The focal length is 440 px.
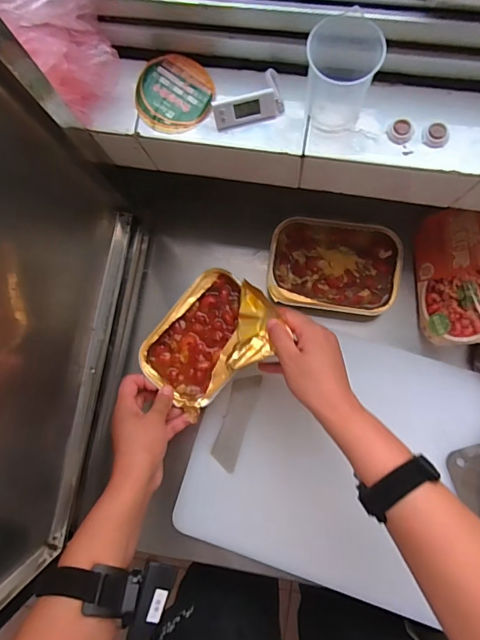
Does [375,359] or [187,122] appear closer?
[187,122]

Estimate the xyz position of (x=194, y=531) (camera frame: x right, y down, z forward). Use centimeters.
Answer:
(-5.6, 25.9, 53.5)

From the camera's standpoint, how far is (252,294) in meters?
0.506

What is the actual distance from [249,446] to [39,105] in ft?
1.372

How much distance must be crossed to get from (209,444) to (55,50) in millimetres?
435

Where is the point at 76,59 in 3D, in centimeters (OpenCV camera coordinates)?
(-13.2, -21.1, 35.2)

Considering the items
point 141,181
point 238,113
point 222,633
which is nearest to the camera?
point 238,113

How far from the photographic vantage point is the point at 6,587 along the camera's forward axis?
40.5 centimetres

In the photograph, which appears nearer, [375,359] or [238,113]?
[238,113]

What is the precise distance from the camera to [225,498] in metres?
0.538

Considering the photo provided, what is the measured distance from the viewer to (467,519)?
32.1 cm

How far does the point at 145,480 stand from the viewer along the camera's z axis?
412mm

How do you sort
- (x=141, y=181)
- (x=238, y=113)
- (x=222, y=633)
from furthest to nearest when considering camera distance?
1. (x=141, y=181)
2. (x=222, y=633)
3. (x=238, y=113)

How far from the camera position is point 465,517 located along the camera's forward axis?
323 mm

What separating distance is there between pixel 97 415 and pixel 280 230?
32.1 cm

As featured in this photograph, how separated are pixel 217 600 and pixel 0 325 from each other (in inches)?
16.53

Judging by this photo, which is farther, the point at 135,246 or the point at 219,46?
the point at 135,246

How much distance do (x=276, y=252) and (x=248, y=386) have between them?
0.173 metres

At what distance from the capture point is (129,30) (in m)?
0.378

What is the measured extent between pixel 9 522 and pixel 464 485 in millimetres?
513

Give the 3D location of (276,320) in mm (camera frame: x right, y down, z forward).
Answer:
(39, 1, 461)

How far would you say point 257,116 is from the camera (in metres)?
0.377

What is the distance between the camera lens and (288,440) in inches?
20.98
